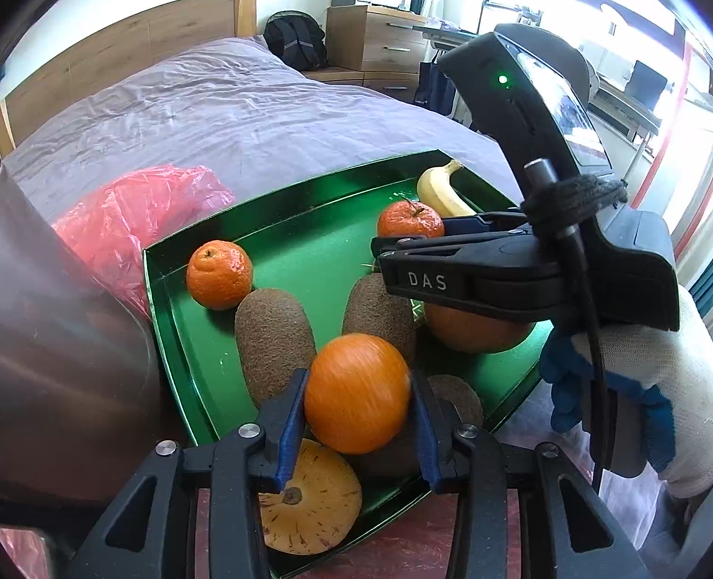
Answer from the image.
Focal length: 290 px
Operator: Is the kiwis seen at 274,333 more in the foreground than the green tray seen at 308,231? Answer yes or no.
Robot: yes
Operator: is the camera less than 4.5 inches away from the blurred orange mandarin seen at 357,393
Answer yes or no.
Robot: yes
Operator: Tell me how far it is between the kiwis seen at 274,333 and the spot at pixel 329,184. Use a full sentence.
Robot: The kiwis seen at 274,333 and the spot at pixel 329,184 sit about 6.0 inches from each other.
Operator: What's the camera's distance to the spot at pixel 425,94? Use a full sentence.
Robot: From the viewpoint of this photo, the spot at pixel 425,94 is 49.1 inches away.
